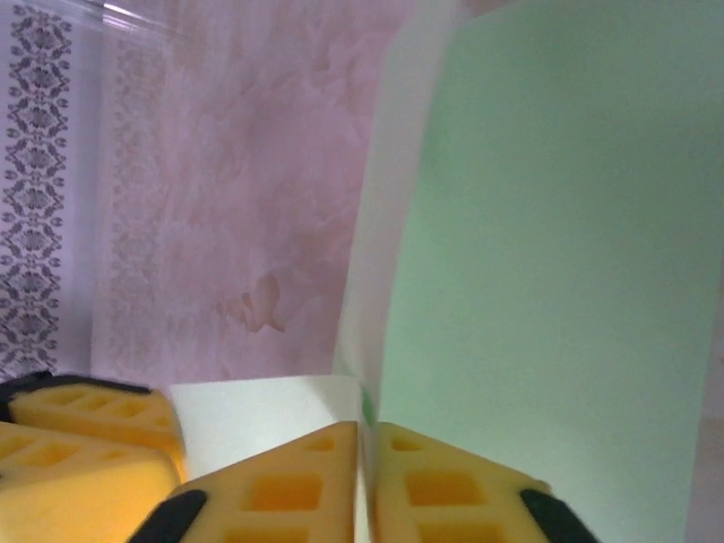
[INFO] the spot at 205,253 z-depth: 27.5 centimetres
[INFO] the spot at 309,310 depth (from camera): 18.0 centimetres
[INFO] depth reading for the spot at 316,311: 17.6 centimetres
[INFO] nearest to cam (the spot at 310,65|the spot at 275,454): The spot at 275,454
